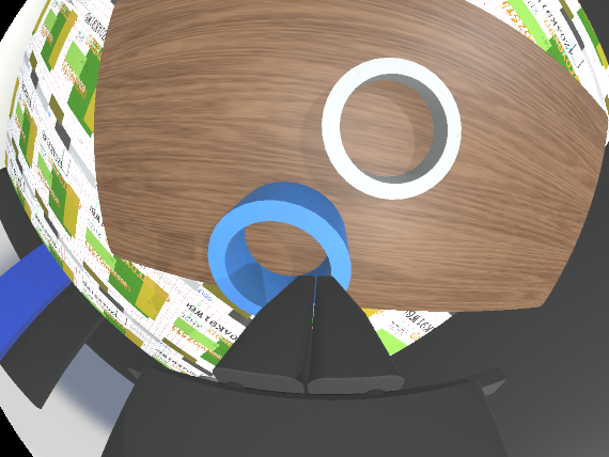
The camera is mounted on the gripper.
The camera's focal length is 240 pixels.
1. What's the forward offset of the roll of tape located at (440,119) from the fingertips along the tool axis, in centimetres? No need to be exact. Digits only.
7
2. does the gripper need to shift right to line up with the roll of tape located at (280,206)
nope
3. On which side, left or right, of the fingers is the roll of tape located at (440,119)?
right
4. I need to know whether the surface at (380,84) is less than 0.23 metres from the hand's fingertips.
yep
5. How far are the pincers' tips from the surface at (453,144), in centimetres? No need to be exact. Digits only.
13
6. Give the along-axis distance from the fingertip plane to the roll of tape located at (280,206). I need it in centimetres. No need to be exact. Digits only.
4
